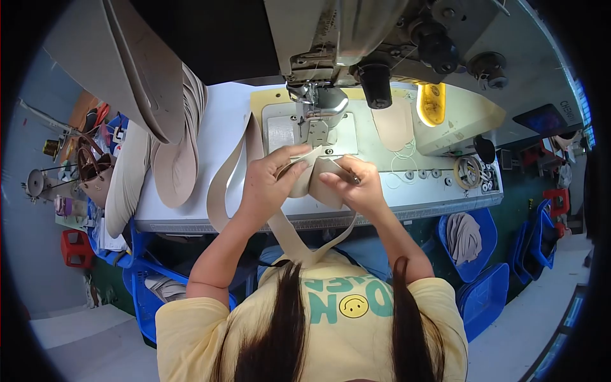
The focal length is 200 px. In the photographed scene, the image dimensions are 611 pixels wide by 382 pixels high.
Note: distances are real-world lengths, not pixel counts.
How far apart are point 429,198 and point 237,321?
1.520 ft

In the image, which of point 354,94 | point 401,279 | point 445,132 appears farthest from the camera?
point 354,94

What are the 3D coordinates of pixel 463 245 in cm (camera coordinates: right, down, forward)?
(109.6, 35.1, 95.5)

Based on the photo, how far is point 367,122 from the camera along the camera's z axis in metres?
0.417

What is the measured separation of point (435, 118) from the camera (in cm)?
15.0

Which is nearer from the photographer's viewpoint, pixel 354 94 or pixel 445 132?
pixel 445 132

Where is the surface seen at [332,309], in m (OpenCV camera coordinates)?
(0.038, 0.144, 0.212)

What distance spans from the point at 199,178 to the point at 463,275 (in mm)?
1528

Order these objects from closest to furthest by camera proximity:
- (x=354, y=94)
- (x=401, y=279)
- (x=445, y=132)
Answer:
(x=401, y=279) → (x=445, y=132) → (x=354, y=94)

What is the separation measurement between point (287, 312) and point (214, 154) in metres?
0.402

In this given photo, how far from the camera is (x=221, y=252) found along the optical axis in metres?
0.281

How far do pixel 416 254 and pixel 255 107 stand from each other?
0.474 meters

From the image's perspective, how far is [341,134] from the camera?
411 millimetres

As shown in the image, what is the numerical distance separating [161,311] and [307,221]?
1.115ft

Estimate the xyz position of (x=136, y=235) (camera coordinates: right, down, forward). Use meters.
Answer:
(-0.504, 0.127, 0.429)

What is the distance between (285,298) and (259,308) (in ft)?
0.117

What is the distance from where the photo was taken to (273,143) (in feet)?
1.371

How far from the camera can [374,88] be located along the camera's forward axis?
4.46 inches

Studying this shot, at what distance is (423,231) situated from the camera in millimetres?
1124

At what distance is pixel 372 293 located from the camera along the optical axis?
22.8cm

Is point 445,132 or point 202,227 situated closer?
point 445,132

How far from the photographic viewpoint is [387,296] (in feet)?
0.723
